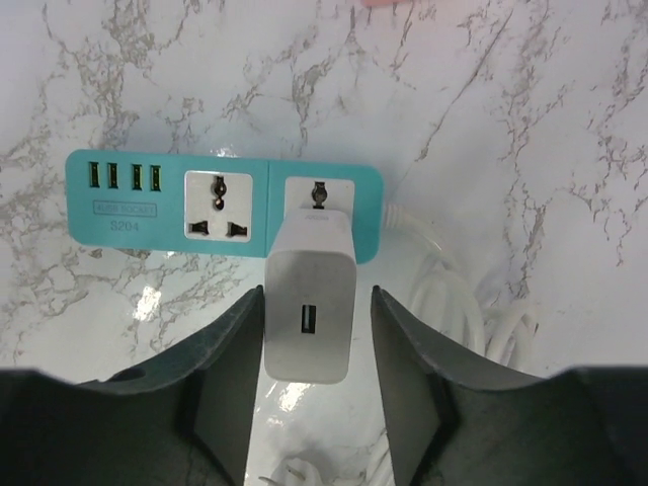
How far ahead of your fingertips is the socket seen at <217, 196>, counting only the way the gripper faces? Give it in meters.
About 0.064m.
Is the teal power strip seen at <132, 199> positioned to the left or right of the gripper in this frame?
left
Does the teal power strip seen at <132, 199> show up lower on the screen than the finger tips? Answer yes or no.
No.
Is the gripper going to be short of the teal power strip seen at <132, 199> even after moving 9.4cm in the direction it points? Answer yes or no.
No.
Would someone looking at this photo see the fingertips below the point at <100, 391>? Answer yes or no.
No.
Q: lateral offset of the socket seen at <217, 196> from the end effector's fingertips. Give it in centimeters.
It's 4.9cm to the left.
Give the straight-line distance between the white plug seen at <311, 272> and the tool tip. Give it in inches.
About 0.7in straight-line.
